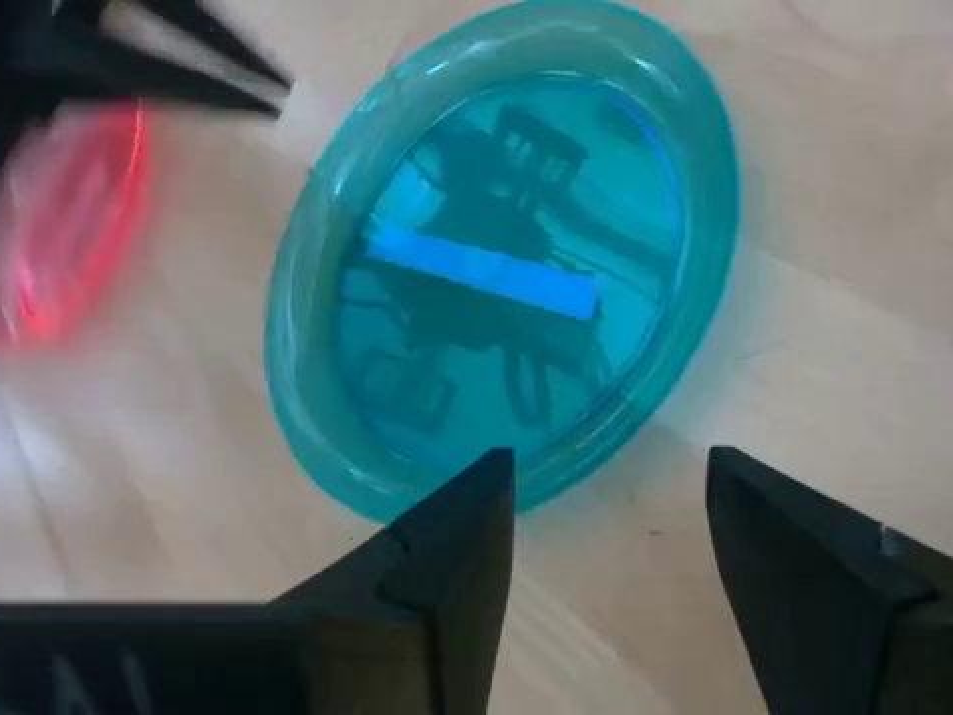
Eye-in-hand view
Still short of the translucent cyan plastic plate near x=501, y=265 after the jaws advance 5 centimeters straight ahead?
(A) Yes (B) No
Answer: (A)
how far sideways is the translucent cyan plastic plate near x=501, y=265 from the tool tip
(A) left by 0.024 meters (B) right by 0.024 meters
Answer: (A)
